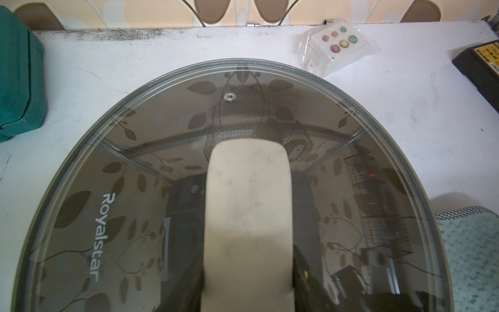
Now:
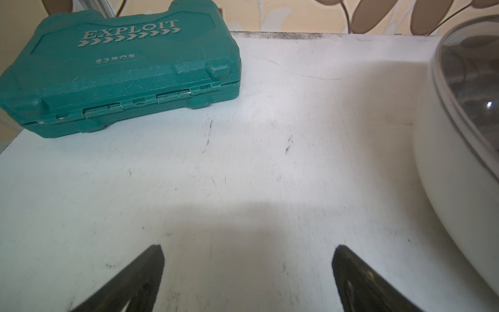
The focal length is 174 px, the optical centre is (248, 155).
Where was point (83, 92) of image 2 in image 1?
out of view
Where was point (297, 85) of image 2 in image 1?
[108, 105]
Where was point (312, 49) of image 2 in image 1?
[143, 54]
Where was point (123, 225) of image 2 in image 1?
out of view
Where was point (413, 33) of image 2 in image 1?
[265, 20]
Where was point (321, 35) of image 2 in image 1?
[161, 32]
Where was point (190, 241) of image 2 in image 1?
out of view
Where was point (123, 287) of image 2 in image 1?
on the gripper
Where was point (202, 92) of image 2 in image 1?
out of view
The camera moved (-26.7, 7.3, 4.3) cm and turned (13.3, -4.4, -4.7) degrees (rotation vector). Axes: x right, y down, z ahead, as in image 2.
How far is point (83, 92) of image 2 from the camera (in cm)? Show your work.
Match in image 1: out of view, so can't triangulate
Estimated depth ≈ 17.2 cm
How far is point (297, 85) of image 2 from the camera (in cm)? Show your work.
Match in image 1: (108, 105)
Lens distortion: small, but non-square pixels can throw off triangulation
Estimated depth ≈ 25.7 cm
